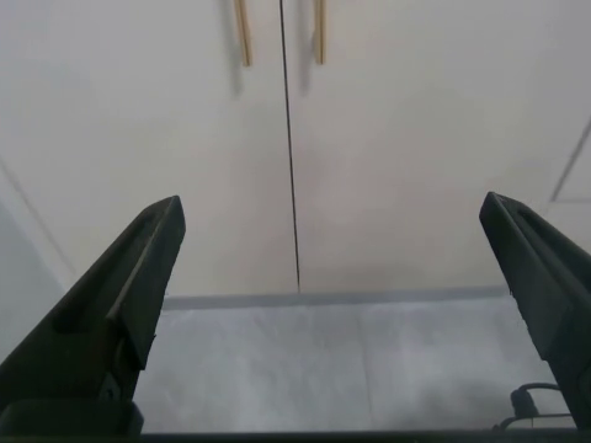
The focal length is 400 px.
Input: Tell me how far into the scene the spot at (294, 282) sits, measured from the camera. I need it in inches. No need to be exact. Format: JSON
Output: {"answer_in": 31}
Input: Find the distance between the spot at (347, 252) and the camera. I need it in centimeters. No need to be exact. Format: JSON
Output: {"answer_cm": 72}
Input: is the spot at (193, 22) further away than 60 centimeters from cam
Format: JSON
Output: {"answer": false}
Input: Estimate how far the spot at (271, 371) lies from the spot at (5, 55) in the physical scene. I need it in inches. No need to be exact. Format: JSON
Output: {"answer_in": 26}
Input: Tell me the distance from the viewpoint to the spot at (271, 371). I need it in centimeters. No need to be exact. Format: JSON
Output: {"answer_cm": 80}
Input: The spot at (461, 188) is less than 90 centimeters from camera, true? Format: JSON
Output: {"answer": true}
